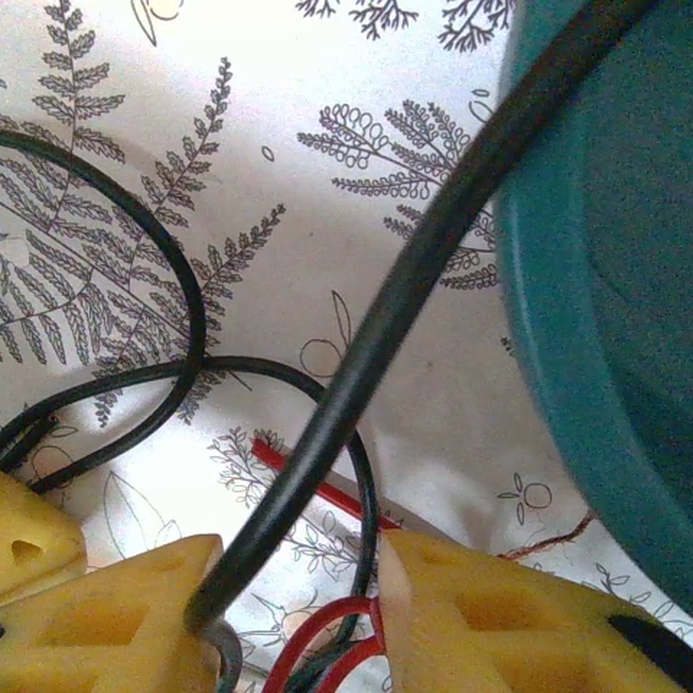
For a straight-on approach to the teal bowl located at (638, 318), shift the end effector 0.060 metres to the right and 0.034 metres up.
In the pointing direction, the distance still to close between the jaws and the teal bowl located at (638, 318) is 0.022 metres.
